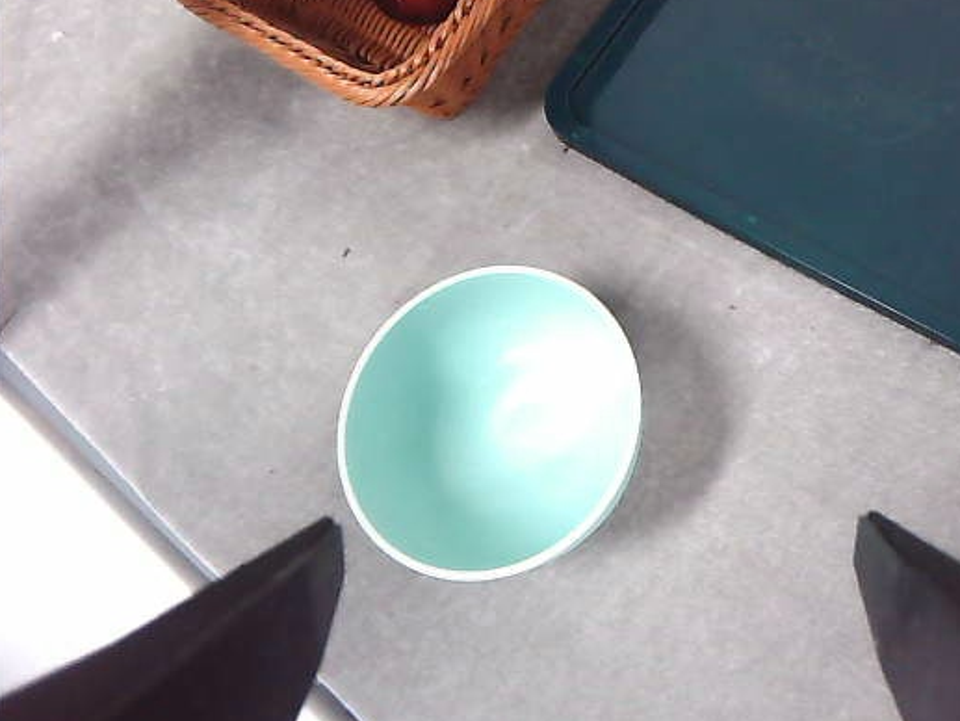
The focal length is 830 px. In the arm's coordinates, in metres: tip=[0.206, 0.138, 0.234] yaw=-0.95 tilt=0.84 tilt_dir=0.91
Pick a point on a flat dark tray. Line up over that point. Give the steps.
Flat dark tray: at (882, 104)
Spot straight below the gripper: (773, 653)
Gap right in the picture ≈ 0.067 m
Gap up in the picture ≈ 0.224 m
Picture right, in the arm's axes = (cos(yaw), sin(yaw)) = (cos(-0.95), sin(-0.95)) = (0.582, -0.813)
Picture up, in the arm's axes = (-sin(yaw), cos(yaw)) = (0.813, 0.582)
Move = gap right * picture right + gap up * picture up = 0.067 * (0.582, -0.813) + 0.224 * (0.813, 0.582) = (0.221, 0.076) m
Goal = tip + move = (0.206, 0.138) + (0.221, 0.076) = (0.427, 0.214) m
Length of the move = sqrt(0.221^2 + 0.076^2) = 0.234 m
Already lined up (within 0.02 m)? 0.234 >= 0.02, so no
